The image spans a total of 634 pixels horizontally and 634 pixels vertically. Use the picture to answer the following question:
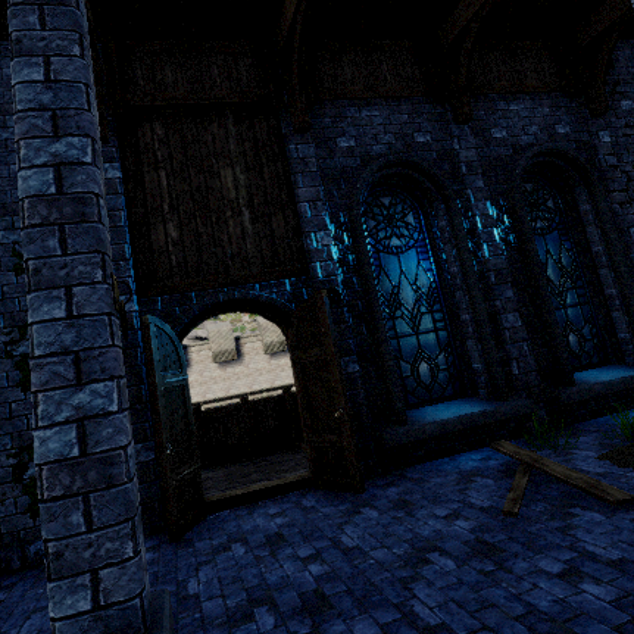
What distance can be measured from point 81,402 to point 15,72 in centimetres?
218

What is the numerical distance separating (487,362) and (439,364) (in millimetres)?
749

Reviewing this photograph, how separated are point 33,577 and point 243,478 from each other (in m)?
3.47

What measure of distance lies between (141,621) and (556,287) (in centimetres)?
846

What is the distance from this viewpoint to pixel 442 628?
3259mm

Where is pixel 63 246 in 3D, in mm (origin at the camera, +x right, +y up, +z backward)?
(-1565, 442, -2774)

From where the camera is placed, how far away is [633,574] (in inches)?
140

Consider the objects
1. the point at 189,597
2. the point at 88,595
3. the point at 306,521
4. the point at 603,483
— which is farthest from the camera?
the point at 306,521

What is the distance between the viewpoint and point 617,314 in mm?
8709

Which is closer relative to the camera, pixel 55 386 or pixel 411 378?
pixel 55 386

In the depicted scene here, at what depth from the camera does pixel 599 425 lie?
7741mm

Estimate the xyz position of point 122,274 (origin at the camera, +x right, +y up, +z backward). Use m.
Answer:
(-2.68, 0.60, -6.27)

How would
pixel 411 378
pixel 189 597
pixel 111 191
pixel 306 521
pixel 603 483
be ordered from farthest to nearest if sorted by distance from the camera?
1. pixel 411 378
2. pixel 111 191
3. pixel 306 521
4. pixel 603 483
5. pixel 189 597

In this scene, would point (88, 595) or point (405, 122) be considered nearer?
point (88, 595)

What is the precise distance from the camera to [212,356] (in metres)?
26.5

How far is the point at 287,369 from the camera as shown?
91.9ft

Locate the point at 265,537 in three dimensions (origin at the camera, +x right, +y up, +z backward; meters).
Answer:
(-0.58, -2.35, -5.33)

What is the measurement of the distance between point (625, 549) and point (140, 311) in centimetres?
570

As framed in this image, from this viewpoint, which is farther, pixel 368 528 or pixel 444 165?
pixel 444 165

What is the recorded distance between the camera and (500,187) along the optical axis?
8.35m

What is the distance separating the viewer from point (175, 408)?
6135 millimetres

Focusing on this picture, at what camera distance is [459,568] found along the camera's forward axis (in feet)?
13.1

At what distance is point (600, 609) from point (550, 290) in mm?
6573
